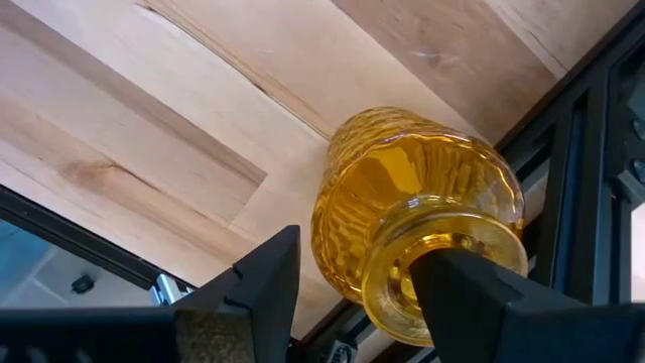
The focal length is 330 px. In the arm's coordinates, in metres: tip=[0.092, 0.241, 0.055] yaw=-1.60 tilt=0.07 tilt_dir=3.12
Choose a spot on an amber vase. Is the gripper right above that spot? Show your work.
Amber vase: at (403, 192)
Where the gripper would land: (360, 236)
Offset right in the image: about 0.011 m
Offset up in the image: about 0.019 m
Image right, in the arm's axes = (cos(yaw), sin(yaw)) = (cos(-1.60), sin(-1.60)) = (-0.029, -1.000)
Image up, in the arm's axes = (-sin(yaw), cos(yaw)) = (1.000, -0.029)
Move = offset right * image right + offset up * image up = 0.011 * (-0.029, -1.000) + 0.019 * (1.000, -0.029) = (0.019, -0.012) m
Target = tip + move = (0.092, 0.241) + (0.019, -0.012) = (0.111, 0.229) m
Distance to move = sqrt(0.019^2 + (-0.012)^2) = 0.022 m
Lined up (within 0.02 m)? 0.022 >= 0.02, so no
